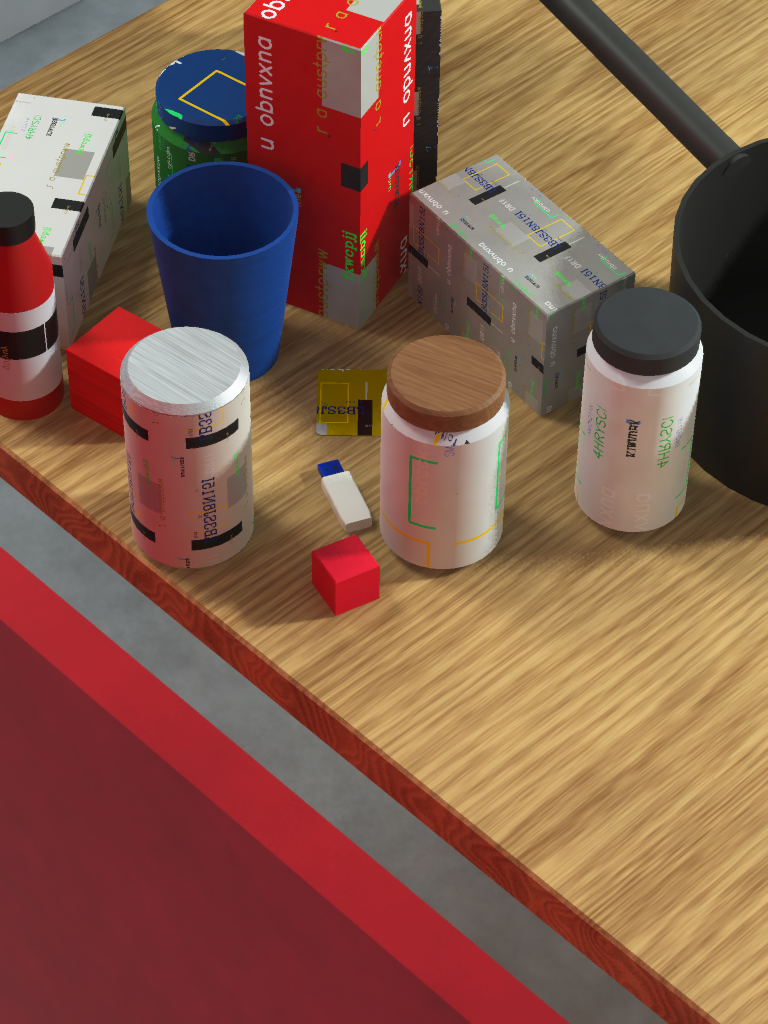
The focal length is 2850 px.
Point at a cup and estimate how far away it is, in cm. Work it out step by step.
Pixel: (226, 226)
Endpoints: (156, 259), (289, 278)
Size in the image = √((289 − 156)² + (278 − 259)²) = 134 px
True size ≈ 7.5 cm
Depth = focal length × true size ÷ size in the image = 2850 × 7.5 ÷ 134 = 159.5 cm
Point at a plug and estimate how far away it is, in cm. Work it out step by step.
Pixel: (344, 497)
Endpoints: (330, 502), (357, 489)
Size in the image = √((357 − 330)² + (502 − 489)²) = 30 px
True size ≈ 1.7 cm
Depth = focal length × true size ÷ size in the image = 2850 × 1.7 ÷ 30 = 161.5 cm
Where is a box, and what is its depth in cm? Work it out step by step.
Pixel: (337, 141)
Endpoints: (252, 164), (412, 164)
Size in the image = 412 − 252 = 160 px
True size ≈ 9.5 cm
Depth = focal length × true size ÷ size in the image = 2850 × 9.5 ÷ 160 = 169.2 cm
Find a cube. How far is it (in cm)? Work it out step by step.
Pixel: (345, 574)
Endpoints: (333, 543), (358, 606)
Size in the image = √((358 − 333)² + (606 − 543)²) = 68 px
True size ≈ 3.6 cm
Depth = focal length × true size ÷ size in the image = 2850 × 3.6 ÷ 68 = 150.9 cm
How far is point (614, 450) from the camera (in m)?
1.50
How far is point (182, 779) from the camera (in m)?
0.86
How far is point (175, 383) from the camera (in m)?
1.45
